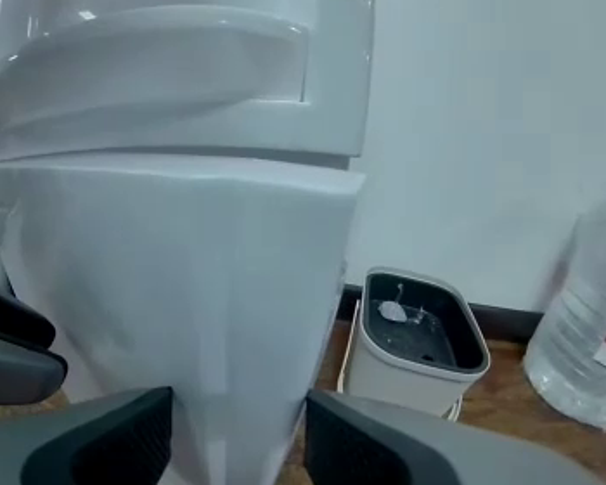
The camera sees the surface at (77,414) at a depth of 4.4 cm.
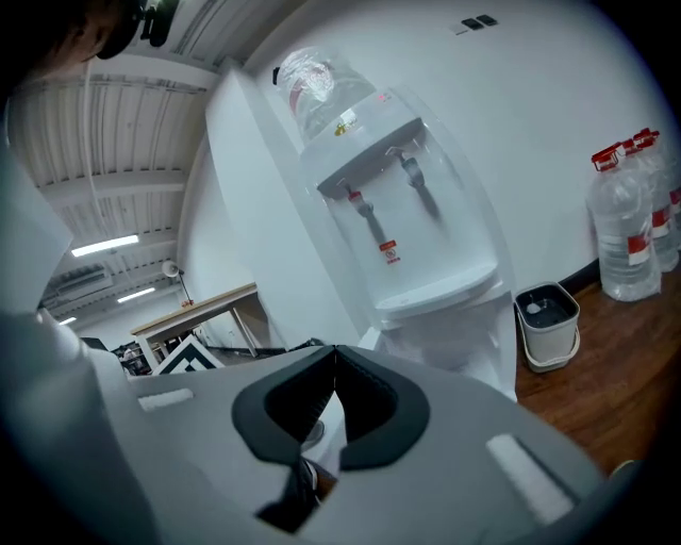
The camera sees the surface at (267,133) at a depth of 61.1 cm.
